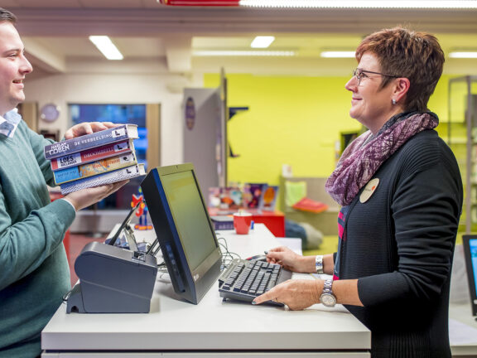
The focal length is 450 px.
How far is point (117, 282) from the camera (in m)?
1.18
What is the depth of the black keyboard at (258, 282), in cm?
141.7
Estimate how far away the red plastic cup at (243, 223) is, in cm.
250.0
